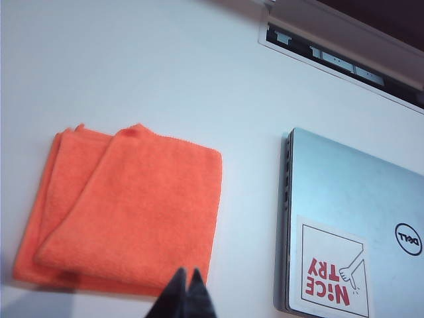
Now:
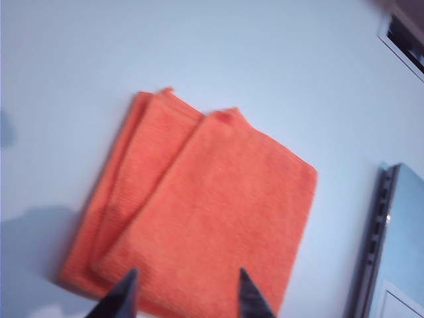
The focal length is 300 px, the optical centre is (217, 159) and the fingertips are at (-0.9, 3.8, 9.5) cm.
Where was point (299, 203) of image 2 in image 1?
[209, 178]
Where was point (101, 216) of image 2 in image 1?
[39, 227]
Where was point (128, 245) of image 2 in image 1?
[60, 239]
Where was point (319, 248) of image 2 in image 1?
[240, 209]
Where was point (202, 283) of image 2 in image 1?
[131, 253]
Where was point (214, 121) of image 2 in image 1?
[122, 138]
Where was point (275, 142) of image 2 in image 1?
[178, 140]
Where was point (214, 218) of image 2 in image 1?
[135, 206]
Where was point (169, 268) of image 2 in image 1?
[99, 248]
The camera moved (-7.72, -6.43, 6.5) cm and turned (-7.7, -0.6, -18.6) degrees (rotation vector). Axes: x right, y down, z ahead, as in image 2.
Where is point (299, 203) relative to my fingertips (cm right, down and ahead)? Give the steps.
In image 1: (209, 178)
Lens distortion: small
Without the rotation = (209, 178) rotated by (7.7, 0.6, 18.6) degrees = (213, 135)
Parallax in x = 213 − 299 = -86 px
Pixels from centre = 213 − 217 = -4 px
Depth = (focal length × move right − pixels from centre × move ahead) ÷ parallax = (300 × (-7.72) − (-4) × 6.5) ÷ (-86) = (-2316 − (-26)) ÷ (-86) = -2290 ÷ (-86) = 26.6 cm
Right of the camera = (x − centre x) × depth ÷ focal length = (299 − 217) × 26.6 ÷ 300 = 7.3 cm
Down from the camera = (y − centre y) × depth ÷ focal length = (203 − 159) × 26.6 ÷ 300 = 3.9 cm
Offset = (right, down, depth) − fingertips = (7.3, 3.9, 26.6) − (-0.9, 3.8, 9.5) = (8.2, 0.1, 17.1) cm
Between the fingers? no
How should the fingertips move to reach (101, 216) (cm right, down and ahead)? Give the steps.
In image 1: (39, 227)
Lens distortion: small
Without the rotation = (39, 227) rotated by (7.7, 0.6, 18.6) degrees = (39, 128)
Parallax in y = 128 − 216 = -88 px
Pixels from centre = 128 − 159 = -31 px
Depth = (focal length × move down − pixels from centre × move ahead) ÷ parallax = (300 × (-6.43) − (-31) × 6.5) ÷ (-88) = (-1929 − (-201.5)) ÷ (-88) = -1727.5 ÷ (-88) = 19.6 cm
Right of the camera = (x − centre x) × depth ÷ focal length = (101 − 217) × 19.6 ÷ 300 = -7.6 cm
Down from the camera = (y − centre y) × depth ÷ focal length = (216 − 159) × 19.6 ÷ 300 = 3.7 cm
Offset = (right, down, depth) − fingertips = (-7.6, 3.7, 19.6) − (-0.9, 3.8, 9.5) = (-6.7, -0.1, 10.1) cm
Between the fingers? no
